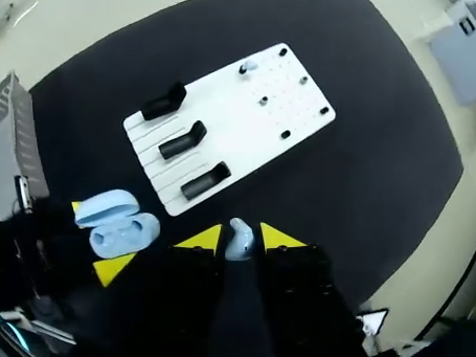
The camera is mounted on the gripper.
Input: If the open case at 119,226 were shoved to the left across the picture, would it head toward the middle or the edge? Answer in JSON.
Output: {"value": "the edge"}
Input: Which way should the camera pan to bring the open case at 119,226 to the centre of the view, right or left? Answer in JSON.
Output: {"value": "left"}
